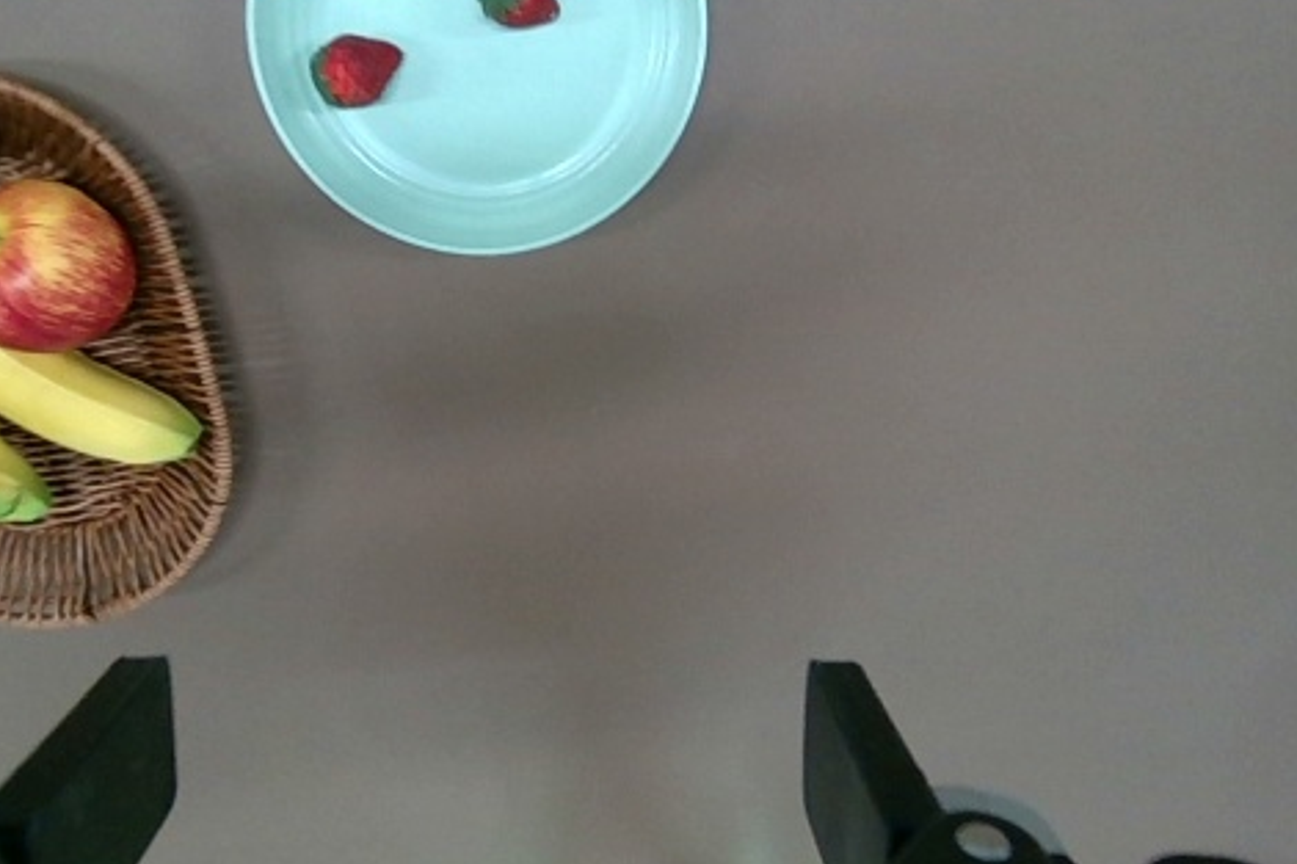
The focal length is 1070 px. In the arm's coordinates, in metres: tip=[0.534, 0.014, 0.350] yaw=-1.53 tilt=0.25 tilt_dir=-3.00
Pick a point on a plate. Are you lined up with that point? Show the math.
Plate: pixel (506, 142)
Going straight down, the gripper lands at: (516, 162)
Offset right in the picture ~ -0.005 m
Offset up in the picture ~ 0.009 m
Picture right, in the arm's axes = (cos(yaw), sin(yaw)) = (cos(-1.53), sin(-1.53)) = (0.041, -0.999)
Picture up, in the arm's axes = (-sin(yaw), cos(yaw)) = (0.999, 0.041)
Move = offset right * picture right + offset up * picture up = -0.005 * (0.041, -0.999) + 0.009 * (0.999, 0.041) = (0.009, 0.005) m
New position = tip + move = (0.534, 0.014) + (0.009, 0.005) = (0.543, 0.019) m
Length of the move = sqrt(0.009**2 + 0.005**2) = 0.010 m
Lined up (within 0.02 m)? 0.010 < 0.02, so yes
